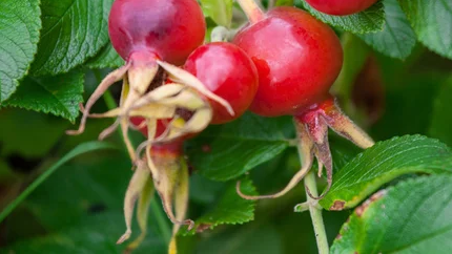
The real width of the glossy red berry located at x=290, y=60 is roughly 2.3cm.
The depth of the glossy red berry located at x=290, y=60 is 21.7cm.
